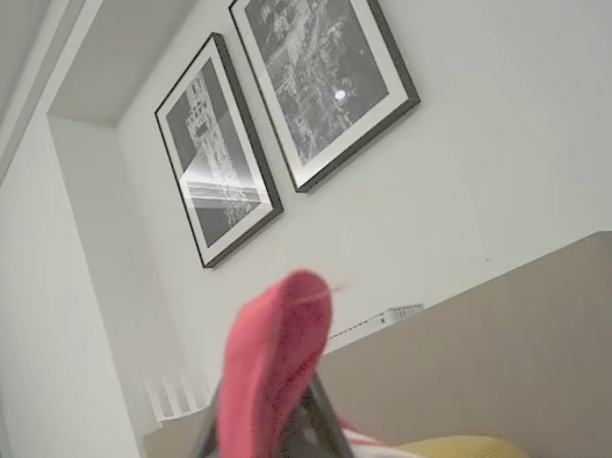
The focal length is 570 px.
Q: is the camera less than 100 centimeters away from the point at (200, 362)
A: no
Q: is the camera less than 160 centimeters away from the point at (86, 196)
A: no
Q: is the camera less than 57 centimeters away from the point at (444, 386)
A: no
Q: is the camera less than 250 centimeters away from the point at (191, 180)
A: yes
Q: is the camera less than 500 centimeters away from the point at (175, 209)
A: yes
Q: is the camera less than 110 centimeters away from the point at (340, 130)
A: no
